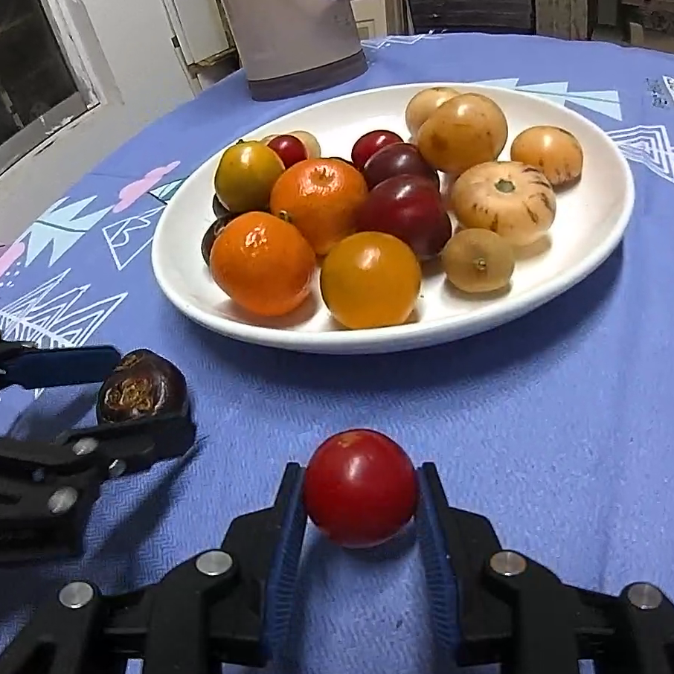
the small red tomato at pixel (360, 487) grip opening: 0.027 metres
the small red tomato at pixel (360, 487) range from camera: 0.102 metres
